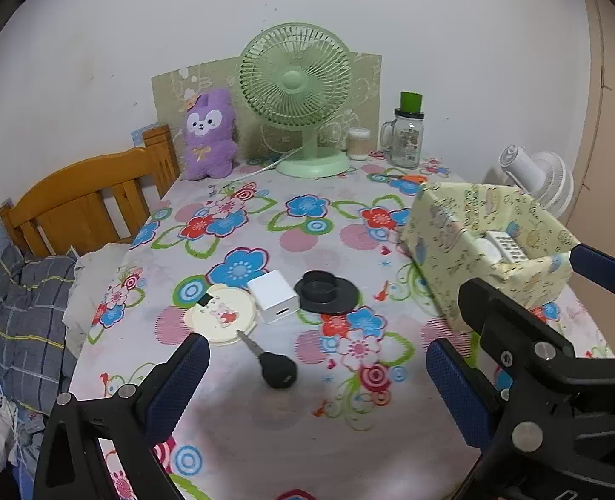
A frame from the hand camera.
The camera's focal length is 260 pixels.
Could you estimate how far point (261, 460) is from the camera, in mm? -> 152 millimetres
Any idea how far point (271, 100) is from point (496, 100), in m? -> 0.72 metres
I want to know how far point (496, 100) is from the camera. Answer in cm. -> 58 centimetres
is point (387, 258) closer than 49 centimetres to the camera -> Yes
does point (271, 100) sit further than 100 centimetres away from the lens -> No
